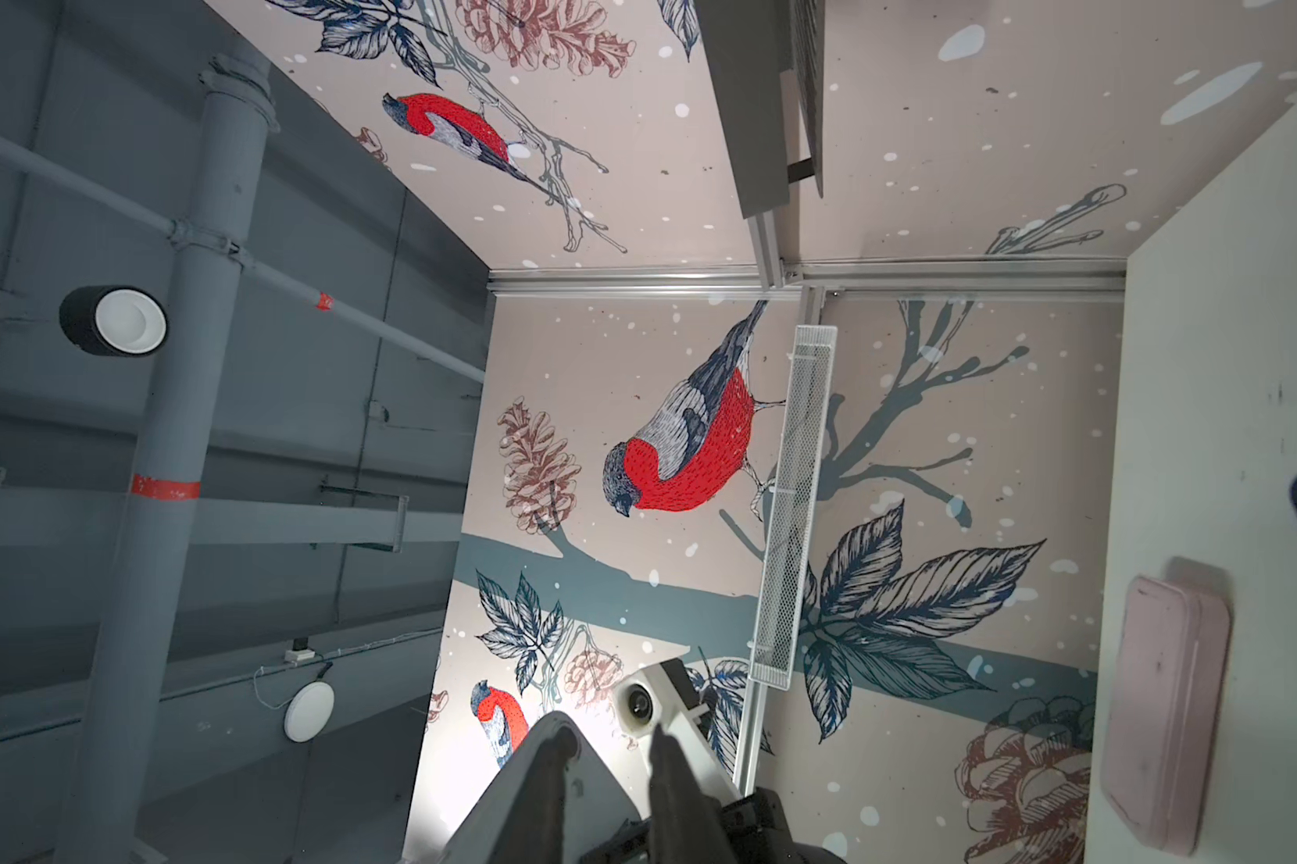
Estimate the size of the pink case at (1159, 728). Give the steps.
Physical size ≈ 20.3 cm
Endpoints: (1141, 842), (1183, 586)
Size in the image = √((1183 - 1141)² + (842 - 586)²) = 259 px
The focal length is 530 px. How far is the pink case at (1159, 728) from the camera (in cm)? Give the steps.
Depth = focal length × physical size / size in the image = 530 × 20.3 / 259 = 41.5 cm
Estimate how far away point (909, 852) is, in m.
0.692
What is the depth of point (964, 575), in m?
0.705
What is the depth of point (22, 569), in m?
1.839
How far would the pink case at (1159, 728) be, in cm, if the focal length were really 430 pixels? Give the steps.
Depth = focal length × physical size / size in the image = 430 × 20.3 / 259 = 33.7 cm
